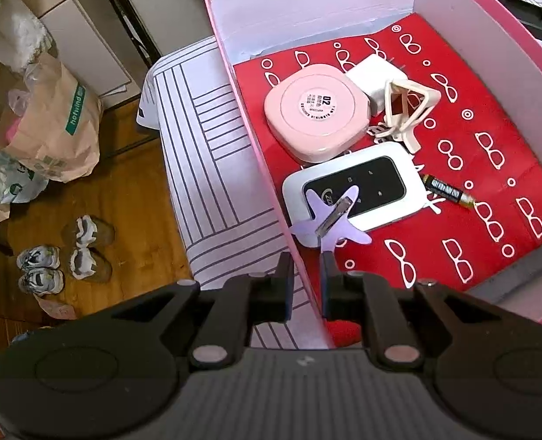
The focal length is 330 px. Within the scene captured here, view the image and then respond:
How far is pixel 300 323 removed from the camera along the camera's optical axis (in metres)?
0.225

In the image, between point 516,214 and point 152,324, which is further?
point 516,214

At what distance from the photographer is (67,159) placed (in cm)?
83.4

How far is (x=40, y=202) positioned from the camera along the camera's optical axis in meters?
1.152

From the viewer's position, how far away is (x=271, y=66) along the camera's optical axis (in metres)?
0.269

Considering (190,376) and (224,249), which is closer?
(190,376)

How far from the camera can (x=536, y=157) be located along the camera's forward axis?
19.9 cm

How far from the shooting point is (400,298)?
8.7 centimetres

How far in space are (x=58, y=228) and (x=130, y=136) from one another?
464 mm

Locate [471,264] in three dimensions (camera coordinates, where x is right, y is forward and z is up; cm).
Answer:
(13.8, 19.8, -3.5)

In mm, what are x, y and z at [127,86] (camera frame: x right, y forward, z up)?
(-579, 1128, 506)

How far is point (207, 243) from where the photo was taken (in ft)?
0.838

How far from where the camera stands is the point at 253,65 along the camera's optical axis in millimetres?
270

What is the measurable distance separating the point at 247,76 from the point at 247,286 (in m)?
0.226

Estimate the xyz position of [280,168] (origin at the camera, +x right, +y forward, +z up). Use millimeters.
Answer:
(7, 248, 39)

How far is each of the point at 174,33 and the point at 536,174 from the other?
105.4 cm

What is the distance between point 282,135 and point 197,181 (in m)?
0.085

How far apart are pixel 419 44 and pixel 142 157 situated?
1.045 meters

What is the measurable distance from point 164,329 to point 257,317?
1.44 inches

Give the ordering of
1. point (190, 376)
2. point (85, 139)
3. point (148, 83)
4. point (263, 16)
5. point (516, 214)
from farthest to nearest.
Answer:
1. point (85, 139)
2. point (148, 83)
3. point (263, 16)
4. point (516, 214)
5. point (190, 376)

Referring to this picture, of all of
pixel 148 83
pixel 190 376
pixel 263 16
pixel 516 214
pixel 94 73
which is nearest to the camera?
pixel 190 376

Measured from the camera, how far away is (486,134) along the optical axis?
0.705ft

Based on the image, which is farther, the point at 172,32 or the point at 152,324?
the point at 172,32
